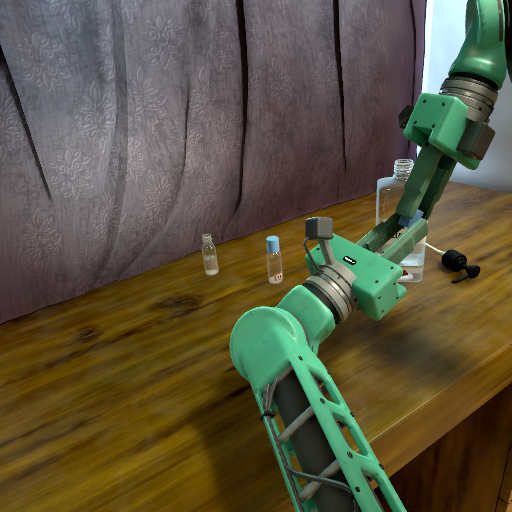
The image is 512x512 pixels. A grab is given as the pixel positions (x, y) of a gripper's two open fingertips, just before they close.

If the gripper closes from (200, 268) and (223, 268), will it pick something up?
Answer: Yes

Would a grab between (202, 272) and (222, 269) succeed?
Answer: Yes

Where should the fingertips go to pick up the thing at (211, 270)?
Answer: [[199, 270], [223, 267]]

